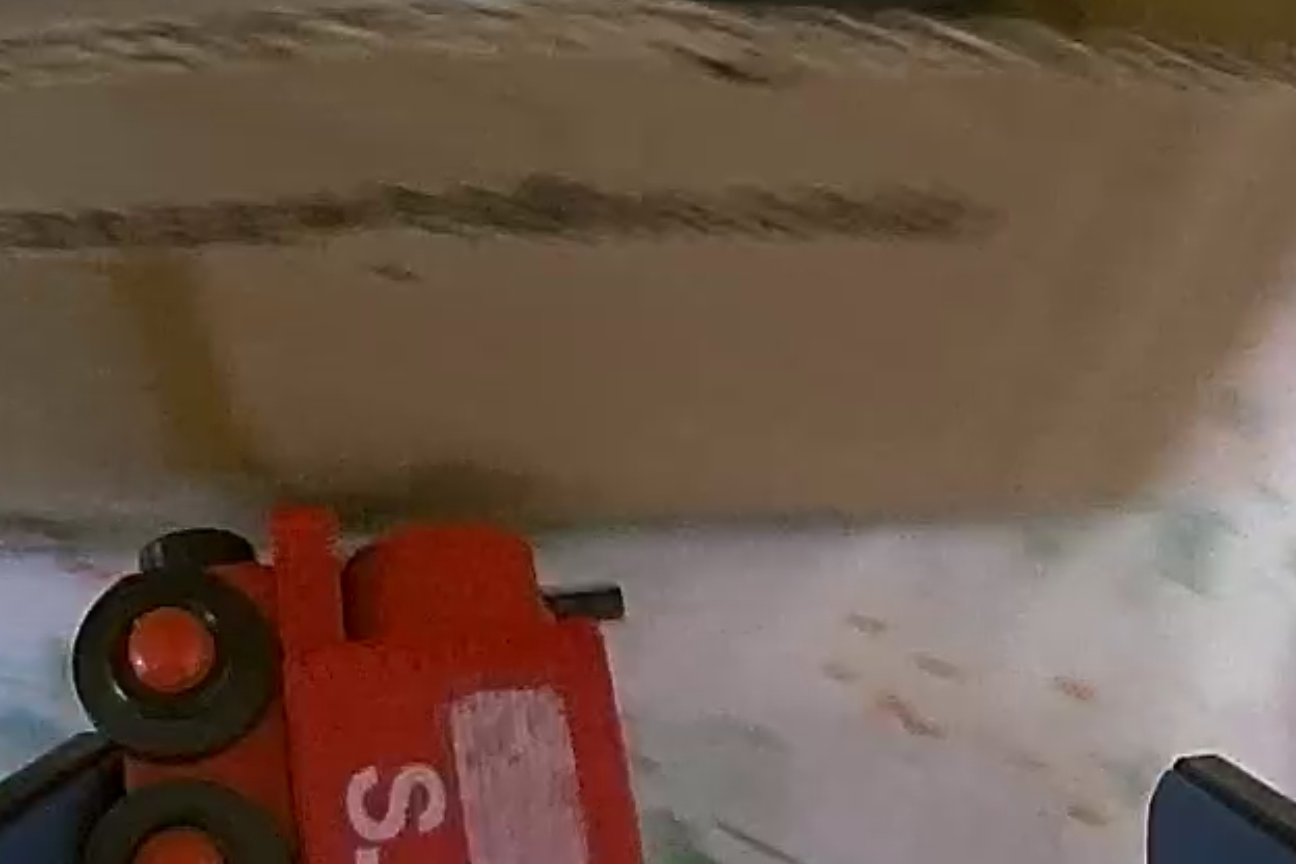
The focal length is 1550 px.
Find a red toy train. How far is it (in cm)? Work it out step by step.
Pixel: (368, 827)
Edges: (103, 816), (623, 753)
Size in pixels = sqrt((623 - 103)^2 + (816 - 753)^2) = 524 px
Physical size: about 4.4 cm
Depth = focal length * physical size / size in pixels = 1550 * 4.4 / 524 = 13.0 cm
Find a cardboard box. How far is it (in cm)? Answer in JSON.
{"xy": [576, 256], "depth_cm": 12.0}
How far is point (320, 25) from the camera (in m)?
0.099
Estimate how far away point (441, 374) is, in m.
0.134
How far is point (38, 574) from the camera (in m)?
0.164
